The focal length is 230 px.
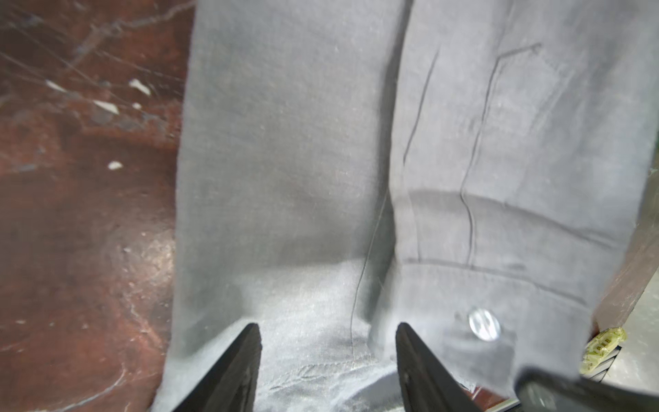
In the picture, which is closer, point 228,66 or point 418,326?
point 228,66

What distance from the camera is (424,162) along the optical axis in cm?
10.3

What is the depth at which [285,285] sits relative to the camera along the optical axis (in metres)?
0.11

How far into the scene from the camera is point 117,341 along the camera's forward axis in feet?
0.31

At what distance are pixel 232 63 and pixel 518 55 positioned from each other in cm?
11.4

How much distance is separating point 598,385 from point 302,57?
176 millimetres

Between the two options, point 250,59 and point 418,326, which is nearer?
point 250,59

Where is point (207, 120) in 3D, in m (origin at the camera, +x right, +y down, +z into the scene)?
(-0.040, -0.026, 0.077)

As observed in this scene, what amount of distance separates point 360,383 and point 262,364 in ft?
0.23

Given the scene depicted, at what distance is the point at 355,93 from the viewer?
90 mm

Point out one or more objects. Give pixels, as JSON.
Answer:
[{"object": "buttoned cuff", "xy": [483, 323]}]

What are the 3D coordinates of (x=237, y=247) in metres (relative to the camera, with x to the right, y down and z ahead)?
(-0.037, 0.016, 0.095)

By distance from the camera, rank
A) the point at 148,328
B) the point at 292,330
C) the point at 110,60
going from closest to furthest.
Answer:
1. the point at 110,60
2. the point at 148,328
3. the point at 292,330

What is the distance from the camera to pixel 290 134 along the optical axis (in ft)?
0.29

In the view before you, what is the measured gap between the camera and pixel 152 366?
0.339 ft

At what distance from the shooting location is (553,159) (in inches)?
4.38

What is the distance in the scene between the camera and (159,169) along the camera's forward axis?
0.268 ft

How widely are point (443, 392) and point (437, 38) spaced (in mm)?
110
